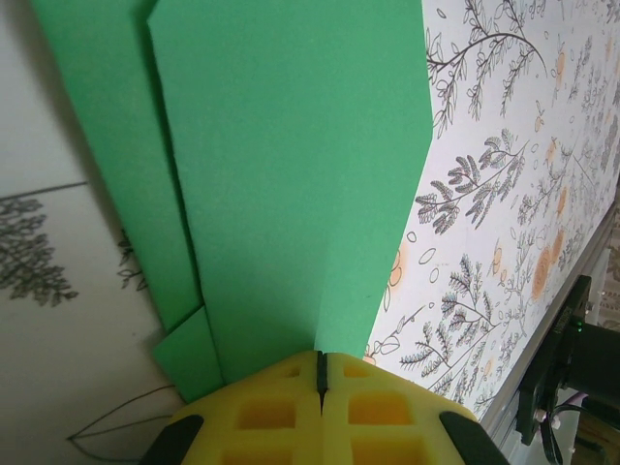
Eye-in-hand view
> depth of the point at (265, 331)
a: 254 millimeters b: 139 millimeters c: 77 millimeters
c
> Judge whether the point at (470, 263) lies more than 250 millimeters away from the camera.
a: Yes b: No
b
> In this picture, how far from the camera is the point at (508, 234)?
a: 672 millimeters b: 444 millimeters c: 194 millimeters d: 294 millimeters
c
> Which is closer to the camera if you compare the point at (492, 353) and the point at (463, 90)?
a: the point at (492, 353) b: the point at (463, 90)
b
